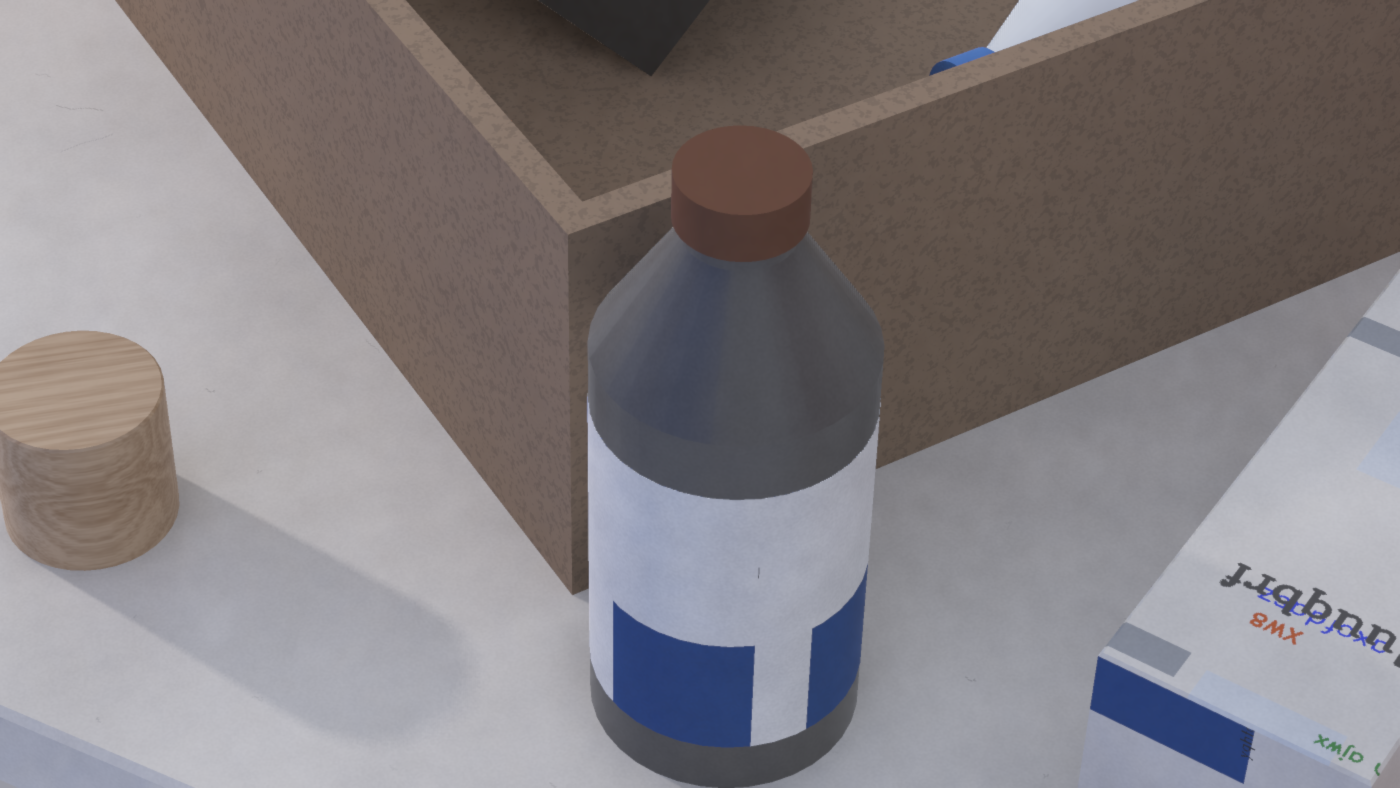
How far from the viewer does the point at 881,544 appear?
833mm

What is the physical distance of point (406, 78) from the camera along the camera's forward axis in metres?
0.794

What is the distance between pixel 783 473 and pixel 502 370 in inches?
4.93

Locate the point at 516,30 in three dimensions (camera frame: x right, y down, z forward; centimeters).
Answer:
(-5.6, -11.1, 98.6)

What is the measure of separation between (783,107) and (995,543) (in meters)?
0.184

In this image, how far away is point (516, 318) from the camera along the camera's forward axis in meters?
0.784

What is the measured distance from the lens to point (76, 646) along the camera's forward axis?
80.2 centimetres

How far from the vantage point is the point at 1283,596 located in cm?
72.0

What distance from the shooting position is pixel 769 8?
996 millimetres

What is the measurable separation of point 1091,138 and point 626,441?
0.571 feet

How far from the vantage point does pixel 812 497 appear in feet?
2.337

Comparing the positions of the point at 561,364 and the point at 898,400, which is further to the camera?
the point at 898,400

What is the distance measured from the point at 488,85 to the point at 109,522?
21.6cm

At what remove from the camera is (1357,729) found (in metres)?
0.692

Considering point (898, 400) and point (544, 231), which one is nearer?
point (544, 231)

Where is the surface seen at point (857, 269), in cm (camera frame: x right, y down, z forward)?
(3.9, -3.1, 79.9)

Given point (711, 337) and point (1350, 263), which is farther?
point (1350, 263)
